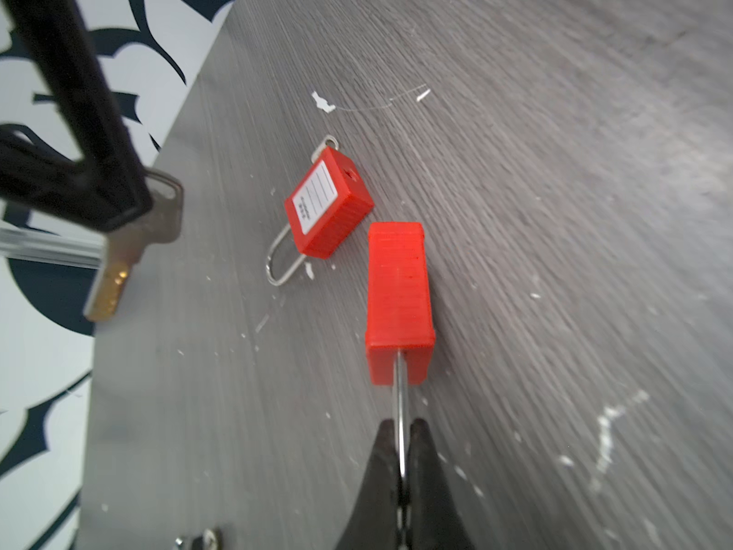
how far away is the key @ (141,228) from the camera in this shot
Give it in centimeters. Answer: Roughly 10.2 centimeters.
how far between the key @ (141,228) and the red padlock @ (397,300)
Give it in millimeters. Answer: Close to 81 millimeters.
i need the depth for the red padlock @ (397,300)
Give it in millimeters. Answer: About 95 millimeters from the camera.
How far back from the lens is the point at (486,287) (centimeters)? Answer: 11.8 centimeters, roughly.
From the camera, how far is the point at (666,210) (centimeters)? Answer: Close to 8.3 centimeters.
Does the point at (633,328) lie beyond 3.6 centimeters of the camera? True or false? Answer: true
